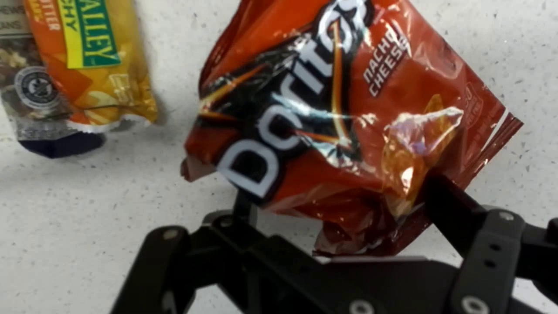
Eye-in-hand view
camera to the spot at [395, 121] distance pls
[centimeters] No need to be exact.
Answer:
approx. 13 cm
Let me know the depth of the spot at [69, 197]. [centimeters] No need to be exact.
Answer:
approx. 20 cm
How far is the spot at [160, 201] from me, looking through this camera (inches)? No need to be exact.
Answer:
approx. 8 in
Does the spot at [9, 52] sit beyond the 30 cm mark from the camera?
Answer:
no
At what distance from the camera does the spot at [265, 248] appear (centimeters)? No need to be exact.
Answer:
approx. 9 cm
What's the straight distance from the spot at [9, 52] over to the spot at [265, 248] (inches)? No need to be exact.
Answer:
approx. 6 in
